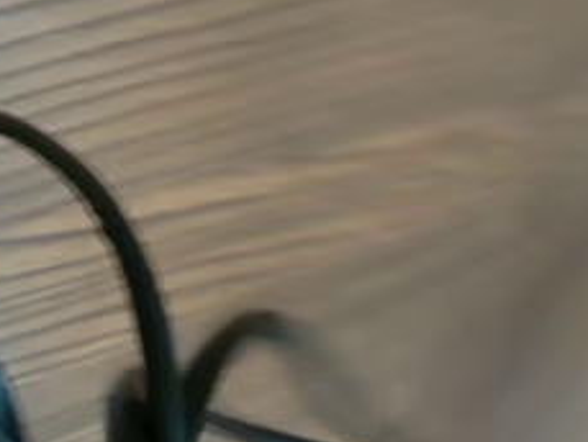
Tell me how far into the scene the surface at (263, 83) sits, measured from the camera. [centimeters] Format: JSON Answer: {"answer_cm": 29.5}
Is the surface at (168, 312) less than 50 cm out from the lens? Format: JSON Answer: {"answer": true}
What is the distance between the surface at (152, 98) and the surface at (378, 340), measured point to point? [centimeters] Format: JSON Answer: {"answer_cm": 19.2}
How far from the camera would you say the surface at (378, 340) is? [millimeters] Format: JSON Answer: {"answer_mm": 406}
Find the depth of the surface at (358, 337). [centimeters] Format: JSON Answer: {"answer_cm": 39.4}
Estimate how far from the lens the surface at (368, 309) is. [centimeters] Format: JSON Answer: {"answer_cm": 39.2}
